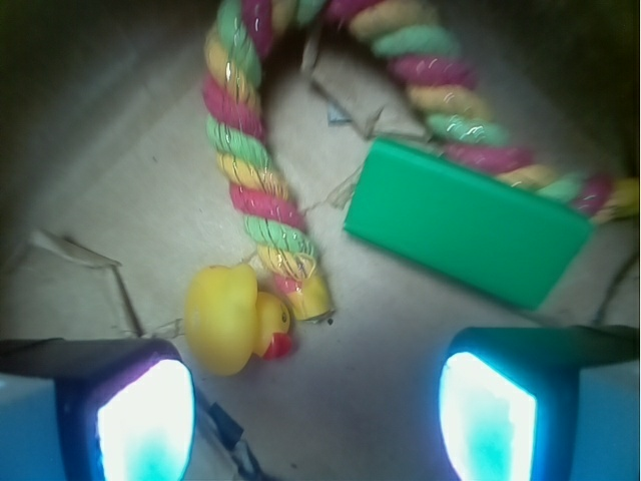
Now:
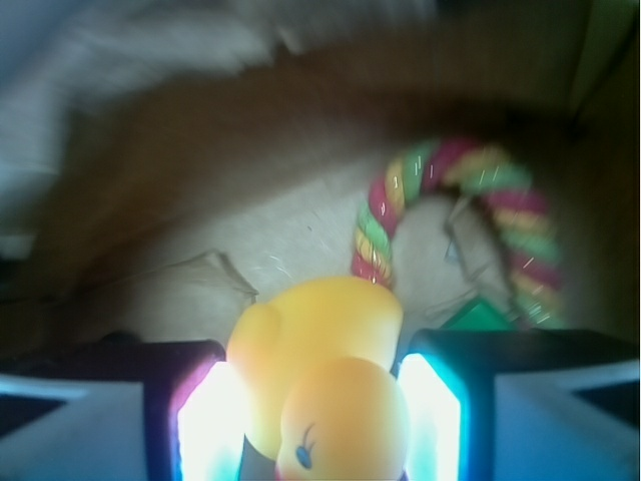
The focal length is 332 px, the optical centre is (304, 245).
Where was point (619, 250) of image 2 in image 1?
[533, 26]
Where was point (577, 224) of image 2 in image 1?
[470, 18]
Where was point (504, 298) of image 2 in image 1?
[417, 138]
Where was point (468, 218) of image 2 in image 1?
[333, 61]
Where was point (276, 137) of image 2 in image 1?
[62, 61]
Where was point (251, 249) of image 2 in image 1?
[94, 213]
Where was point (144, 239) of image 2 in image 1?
out of view
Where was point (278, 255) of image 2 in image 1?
[128, 206]
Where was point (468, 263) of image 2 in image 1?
[354, 115]
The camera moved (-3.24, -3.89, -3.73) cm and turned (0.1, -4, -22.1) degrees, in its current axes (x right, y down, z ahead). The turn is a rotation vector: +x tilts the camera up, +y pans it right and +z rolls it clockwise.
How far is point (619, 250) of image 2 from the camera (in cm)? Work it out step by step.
In image 1: (533, 26)
Lens distortion: too large to triangulate
Estimated depth ≈ 13.0 cm
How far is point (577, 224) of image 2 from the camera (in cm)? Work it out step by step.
In image 1: (470, 18)
Lens distortion: too large to triangulate
Estimated depth ≈ 13.6 cm
